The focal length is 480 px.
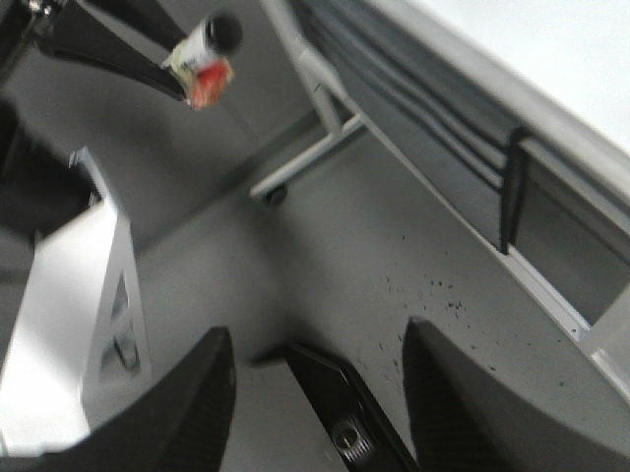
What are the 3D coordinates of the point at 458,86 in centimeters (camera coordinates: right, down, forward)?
(13.2, -13.2, 45.9)

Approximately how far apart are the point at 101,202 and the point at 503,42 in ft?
1.320

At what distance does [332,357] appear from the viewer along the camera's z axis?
1.077 metres

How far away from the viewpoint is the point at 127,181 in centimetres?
112.7

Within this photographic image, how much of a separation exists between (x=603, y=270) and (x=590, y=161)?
219 mm

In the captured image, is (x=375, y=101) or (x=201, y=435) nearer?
(x=201, y=435)

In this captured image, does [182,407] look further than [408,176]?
No

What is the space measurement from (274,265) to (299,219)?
0.138m

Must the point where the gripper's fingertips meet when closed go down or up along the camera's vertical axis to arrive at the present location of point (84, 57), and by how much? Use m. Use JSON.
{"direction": "up", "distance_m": 0.109}

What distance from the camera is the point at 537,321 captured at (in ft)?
3.265

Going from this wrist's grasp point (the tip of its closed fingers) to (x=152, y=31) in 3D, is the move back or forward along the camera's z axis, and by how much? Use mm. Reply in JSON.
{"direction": "forward", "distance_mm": 125}

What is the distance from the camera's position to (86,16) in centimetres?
21.9

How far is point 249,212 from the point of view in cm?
131.7

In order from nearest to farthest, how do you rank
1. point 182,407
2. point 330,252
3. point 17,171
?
point 182,407 < point 17,171 < point 330,252

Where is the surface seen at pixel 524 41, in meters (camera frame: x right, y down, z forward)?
(0.128, -0.115, 0.304)

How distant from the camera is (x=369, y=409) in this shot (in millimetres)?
940

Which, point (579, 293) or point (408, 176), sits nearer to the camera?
point (579, 293)

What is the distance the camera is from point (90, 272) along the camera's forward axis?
1.612 ft

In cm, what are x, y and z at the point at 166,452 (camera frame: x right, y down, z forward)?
(-2.1, 3.2, 6.7)

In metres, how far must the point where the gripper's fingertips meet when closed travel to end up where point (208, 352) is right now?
0.032

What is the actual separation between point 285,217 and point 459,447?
3.944 feet

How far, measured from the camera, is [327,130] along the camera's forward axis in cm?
123.6

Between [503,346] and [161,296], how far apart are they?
2.787 ft

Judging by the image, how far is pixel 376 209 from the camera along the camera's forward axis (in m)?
1.203

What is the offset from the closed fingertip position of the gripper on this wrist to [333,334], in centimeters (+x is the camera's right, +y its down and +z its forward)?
(3.2, 22.0, 99.4)

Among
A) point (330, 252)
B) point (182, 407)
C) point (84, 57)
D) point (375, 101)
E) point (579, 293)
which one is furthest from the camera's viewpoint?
point (330, 252)

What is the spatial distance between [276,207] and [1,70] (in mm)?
1070
